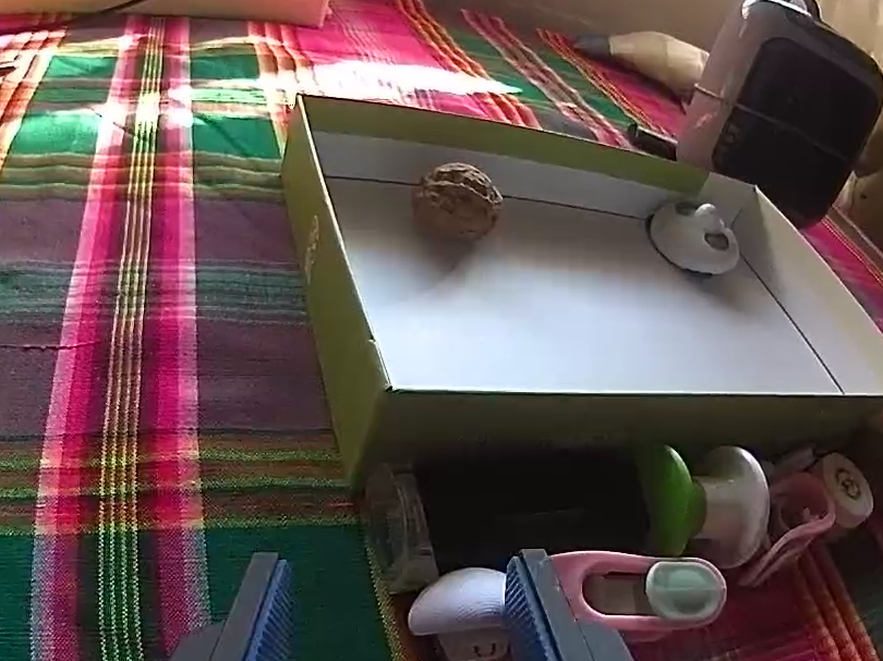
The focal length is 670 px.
(1) To pick up the walnut, how wide is it across?
Solution: 30 mm
